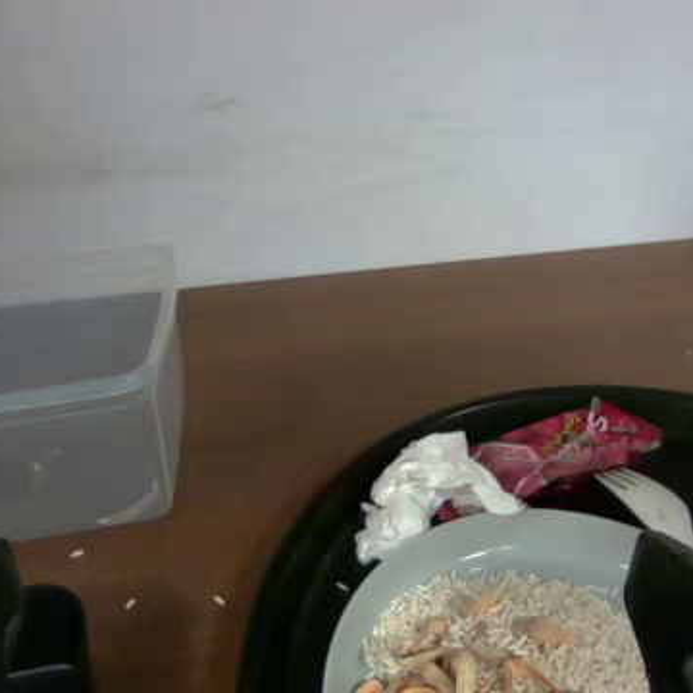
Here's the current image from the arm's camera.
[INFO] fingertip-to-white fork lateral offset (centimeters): 15.7 to the right
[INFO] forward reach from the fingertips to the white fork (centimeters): 17.3
